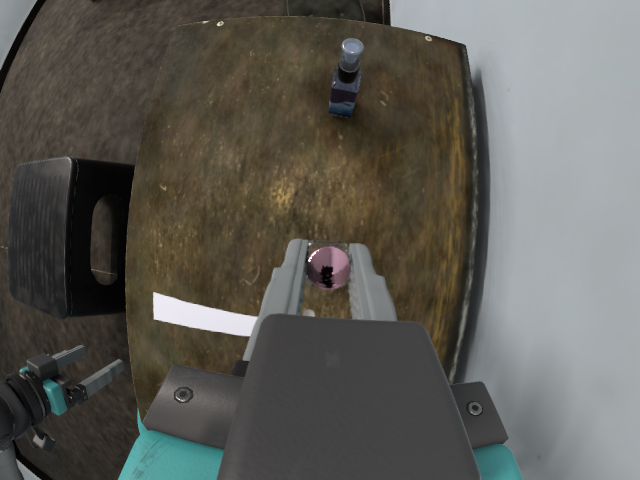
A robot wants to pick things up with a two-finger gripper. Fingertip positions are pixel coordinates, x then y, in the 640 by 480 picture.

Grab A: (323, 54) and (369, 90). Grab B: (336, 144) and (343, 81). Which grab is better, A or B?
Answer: A

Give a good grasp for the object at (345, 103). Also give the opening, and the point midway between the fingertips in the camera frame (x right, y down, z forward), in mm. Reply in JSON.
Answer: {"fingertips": [[324, 66], [372, 74]], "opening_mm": 38, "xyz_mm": [22, -131, 188]}

